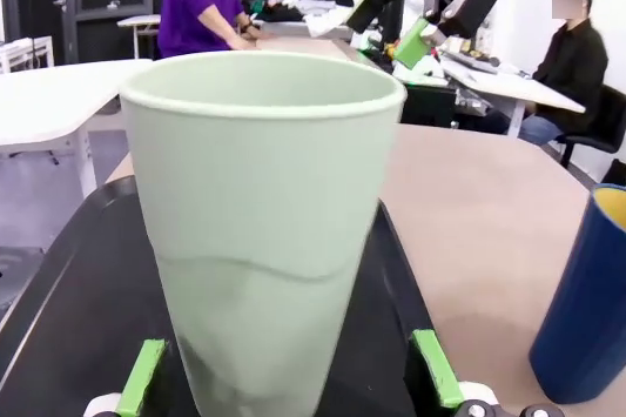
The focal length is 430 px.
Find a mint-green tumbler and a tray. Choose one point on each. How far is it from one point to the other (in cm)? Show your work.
Mint-green tumbler: at (260, 149), depth: about 9.4 cm
Tray: at (64, 349), depth: about 22.4 cm
Difference across the image: about 15.7 cm
Depth difference = 22.4 - 9.4 = 13.0 cm
Distance = sqrt(difference across the image^2 + depth difference^2) = sqrt(15.7^2 + 13.0^2) = 20.4 cm
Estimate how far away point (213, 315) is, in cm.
12.9
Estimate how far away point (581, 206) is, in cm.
43.2
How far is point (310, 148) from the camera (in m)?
0.097
